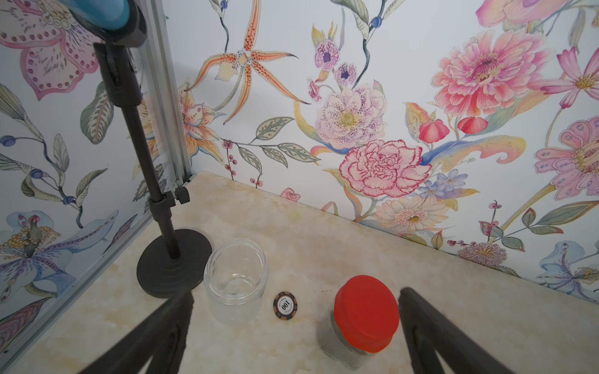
Operator: Identify which is larger in the physical world, the red cap at [367, 310] or the round poker chip.
[a] the red cap
[b] the round poker chip
Robot: a
Operator: Would carrying the round poker chip to the red cap at [367, 310] move it farther from the camera or closer to the camera?
[a] closer
[b] farther
Robot: a
